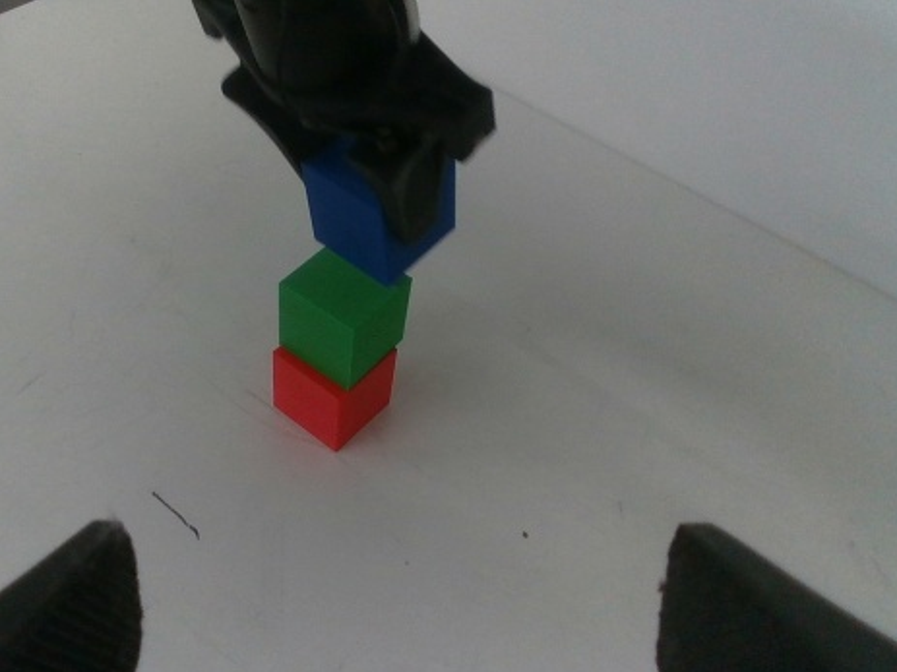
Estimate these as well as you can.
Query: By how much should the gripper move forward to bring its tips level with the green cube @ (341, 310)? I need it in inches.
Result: I'd say 12.0 inches.
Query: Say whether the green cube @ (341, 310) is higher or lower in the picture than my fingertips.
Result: The green cube @ (341, 310) is higher in the picture.
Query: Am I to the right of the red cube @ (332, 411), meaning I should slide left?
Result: yes
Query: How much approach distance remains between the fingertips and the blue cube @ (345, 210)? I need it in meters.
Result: Approx. 0.270 meters.
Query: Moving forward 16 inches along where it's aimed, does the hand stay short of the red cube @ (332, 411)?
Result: no
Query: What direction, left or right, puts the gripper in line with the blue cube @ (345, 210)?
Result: Left, as far as I can tell.
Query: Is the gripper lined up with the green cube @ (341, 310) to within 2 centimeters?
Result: no
